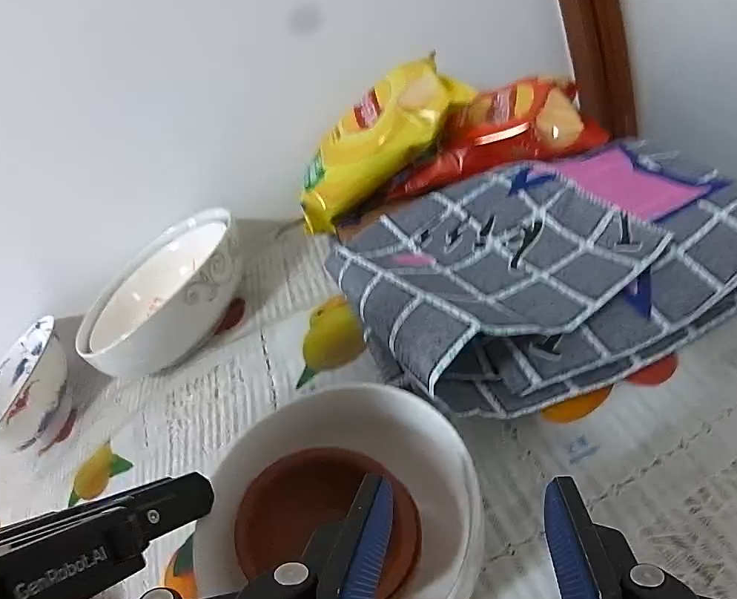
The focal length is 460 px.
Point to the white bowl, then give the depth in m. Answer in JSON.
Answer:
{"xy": [413, 424], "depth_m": 0.174}

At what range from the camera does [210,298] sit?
1.165 feet

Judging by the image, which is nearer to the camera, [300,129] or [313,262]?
[313,262]

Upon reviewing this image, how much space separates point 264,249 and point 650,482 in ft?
1.38

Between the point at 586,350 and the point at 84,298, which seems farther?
the point at 84,298

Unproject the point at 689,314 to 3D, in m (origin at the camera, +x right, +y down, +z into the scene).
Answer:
(0.160, 0.002, 0.191)

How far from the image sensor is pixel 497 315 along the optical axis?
203mm

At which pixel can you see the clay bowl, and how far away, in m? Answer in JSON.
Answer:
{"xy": [308, 504], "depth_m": 0.174}

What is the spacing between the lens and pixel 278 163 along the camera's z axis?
18.99 inches

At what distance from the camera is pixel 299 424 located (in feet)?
0.65

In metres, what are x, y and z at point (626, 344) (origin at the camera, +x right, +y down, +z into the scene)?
(0.126, 0.019, 0.198)

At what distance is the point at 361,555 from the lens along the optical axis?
81mm

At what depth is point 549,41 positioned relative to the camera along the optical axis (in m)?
0.46

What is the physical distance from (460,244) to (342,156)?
16.1 centimetres

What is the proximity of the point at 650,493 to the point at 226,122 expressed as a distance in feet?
1.58

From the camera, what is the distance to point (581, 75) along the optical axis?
0.48 meters

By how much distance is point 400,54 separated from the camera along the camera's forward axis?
1.468 feet

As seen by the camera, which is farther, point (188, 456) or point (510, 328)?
point (188, 456)

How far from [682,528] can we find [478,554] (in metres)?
0.09
